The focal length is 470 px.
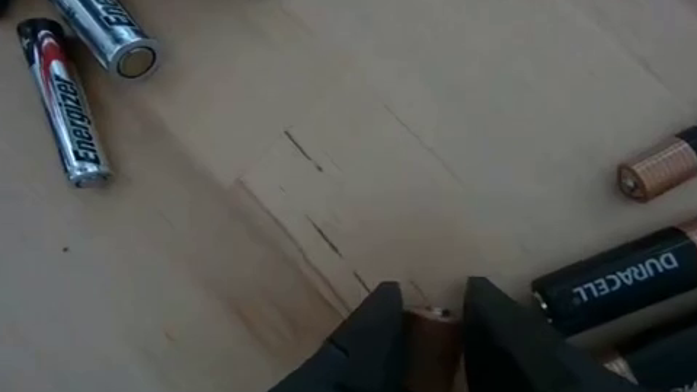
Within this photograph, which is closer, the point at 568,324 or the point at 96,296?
the point at 568,324

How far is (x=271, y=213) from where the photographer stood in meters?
0.117

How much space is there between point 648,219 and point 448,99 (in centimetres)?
5.3

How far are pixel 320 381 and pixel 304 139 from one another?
0.225 feet

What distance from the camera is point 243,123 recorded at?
121 mm

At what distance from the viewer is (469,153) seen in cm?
11.2

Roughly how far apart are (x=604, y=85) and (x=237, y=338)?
106 millimetres

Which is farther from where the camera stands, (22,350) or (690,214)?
(22,350)

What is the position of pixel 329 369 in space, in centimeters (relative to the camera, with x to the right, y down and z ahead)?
(-0.3, 2.4, 6.4)

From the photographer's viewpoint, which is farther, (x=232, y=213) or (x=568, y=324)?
(x=232, y=213)

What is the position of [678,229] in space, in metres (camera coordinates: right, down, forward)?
(0.069, 0.007, 0.094)

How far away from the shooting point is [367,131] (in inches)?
4.56

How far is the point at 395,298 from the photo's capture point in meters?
0.092

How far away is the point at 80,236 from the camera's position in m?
0.124

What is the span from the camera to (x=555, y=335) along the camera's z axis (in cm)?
7.2

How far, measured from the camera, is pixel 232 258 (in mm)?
117

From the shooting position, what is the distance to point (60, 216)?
0.125 meters

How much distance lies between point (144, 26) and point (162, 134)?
0.029 meters

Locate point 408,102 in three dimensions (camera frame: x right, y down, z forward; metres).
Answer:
(0.014, -0.022, 0.115)

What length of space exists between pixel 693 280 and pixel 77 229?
0.471 feet

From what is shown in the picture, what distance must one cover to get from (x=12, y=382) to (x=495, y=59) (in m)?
0.145
